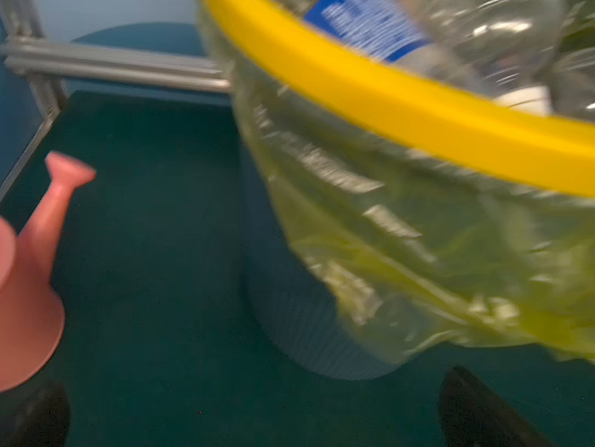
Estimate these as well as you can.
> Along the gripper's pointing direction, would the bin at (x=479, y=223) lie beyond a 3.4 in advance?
No.
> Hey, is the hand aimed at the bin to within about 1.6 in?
No.
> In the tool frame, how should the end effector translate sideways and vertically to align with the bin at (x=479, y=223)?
3.0 in to the right, then 0.9 in up.
